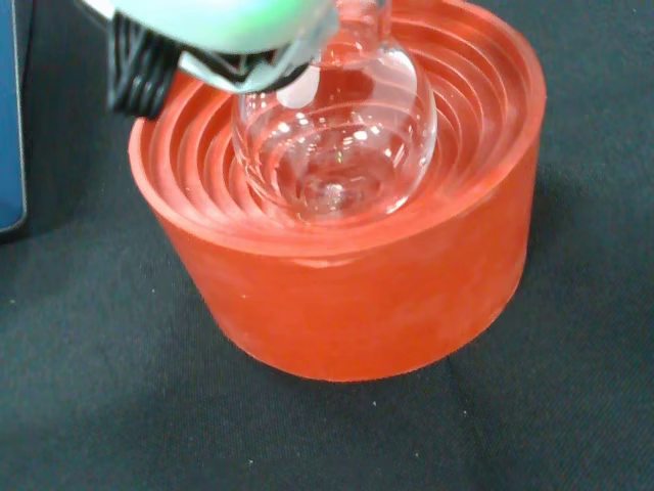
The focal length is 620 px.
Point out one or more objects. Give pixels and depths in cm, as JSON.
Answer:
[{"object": "red ribbed stand", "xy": [347, 277], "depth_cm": 12.1}, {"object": "round-bottom flask", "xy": [337, 143], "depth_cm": 14.2}]

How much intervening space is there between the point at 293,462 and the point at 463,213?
0.068 m

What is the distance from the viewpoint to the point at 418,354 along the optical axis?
0.479ft

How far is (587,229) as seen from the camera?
0.556ft

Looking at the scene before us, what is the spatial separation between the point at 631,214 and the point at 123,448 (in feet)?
0.473

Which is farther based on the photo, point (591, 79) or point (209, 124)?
point (591, 79)

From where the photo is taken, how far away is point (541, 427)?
137 millimetres

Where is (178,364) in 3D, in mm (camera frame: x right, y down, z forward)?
(-40, 31, 164)

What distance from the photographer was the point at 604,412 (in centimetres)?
13.7

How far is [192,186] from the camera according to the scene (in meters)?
0.146

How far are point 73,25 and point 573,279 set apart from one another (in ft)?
0.834

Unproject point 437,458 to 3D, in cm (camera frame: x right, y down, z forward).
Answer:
(2.3, 4.6, 13.7)

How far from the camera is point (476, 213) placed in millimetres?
121

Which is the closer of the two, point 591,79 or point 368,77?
point 368,77

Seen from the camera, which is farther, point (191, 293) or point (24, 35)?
point (24, 35)

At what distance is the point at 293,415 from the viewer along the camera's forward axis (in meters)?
0.149

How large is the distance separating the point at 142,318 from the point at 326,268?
79 millimetres

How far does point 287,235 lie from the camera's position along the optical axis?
0.134m
